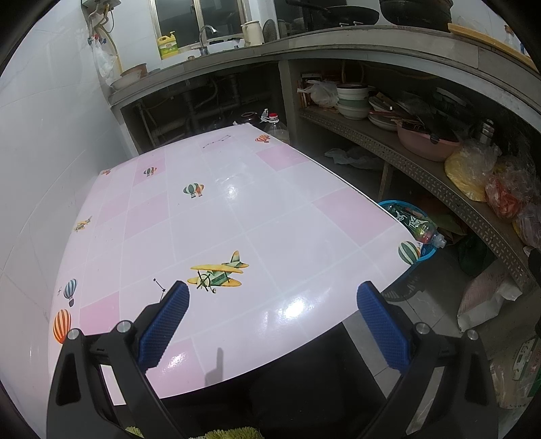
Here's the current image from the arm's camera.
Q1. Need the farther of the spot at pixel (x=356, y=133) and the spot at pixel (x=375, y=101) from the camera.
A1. The spot at pixel (x=356, y=133).

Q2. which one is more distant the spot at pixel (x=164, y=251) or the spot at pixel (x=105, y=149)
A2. The spot at pixel (x=105, y=149).

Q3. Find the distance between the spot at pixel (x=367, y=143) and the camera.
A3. 69.7 cm.

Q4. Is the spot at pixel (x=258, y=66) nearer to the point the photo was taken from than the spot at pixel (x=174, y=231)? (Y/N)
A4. N.

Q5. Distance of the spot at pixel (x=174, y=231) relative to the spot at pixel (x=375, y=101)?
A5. 78.9 cm.

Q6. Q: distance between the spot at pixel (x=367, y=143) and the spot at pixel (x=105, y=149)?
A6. 115.5 cm.

